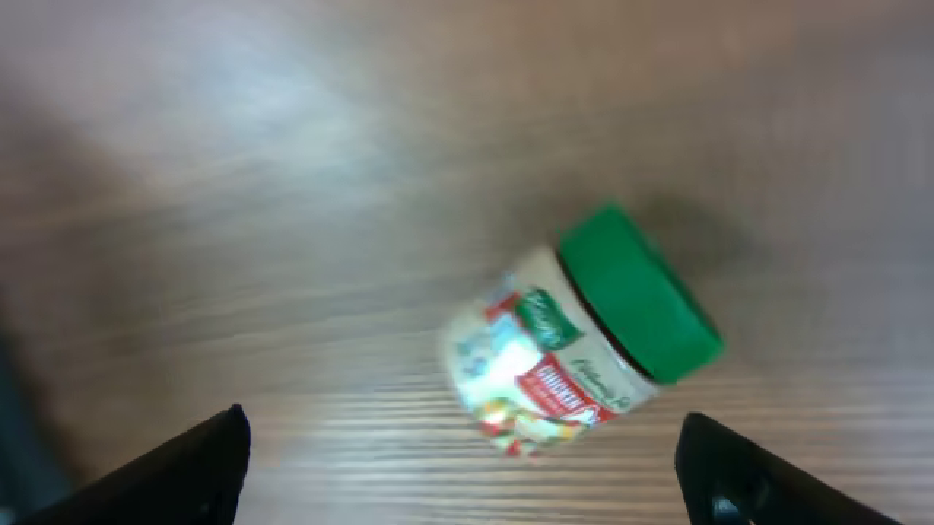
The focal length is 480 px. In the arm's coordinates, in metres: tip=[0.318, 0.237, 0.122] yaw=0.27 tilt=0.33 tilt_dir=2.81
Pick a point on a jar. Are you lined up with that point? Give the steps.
Jar: at (588, 333)
Where the gripper would land: (513, 328)
Error right in the picture ≈ 0.022 m
Error up in the picture ≈ 0.002 m
Picture right, in the arm's axes = (cos(yaw), sin(yaw)) = (cos(0.27), sin(0.27)) = (0.964, 0.267)
Picture up, in the arm's axes = (-sin(yaw), cos(yaw)) = (-0.267, 0.964)
Move = error right × picture right + error up × picture up = 0.022 × (0.964, 0.267) + 0.002 × (-0.267, 0.964) = (0.021, 0.008) m
Goal = tip + move = (0.318, 0.237) + (0.021, 0.008) = (0.339, 0.245) m
Distance to move = √(0.021² + 0.008²) = 0.022 m
Lined up (within 0.02 m)? 0.022 ≥ 0.02, so no
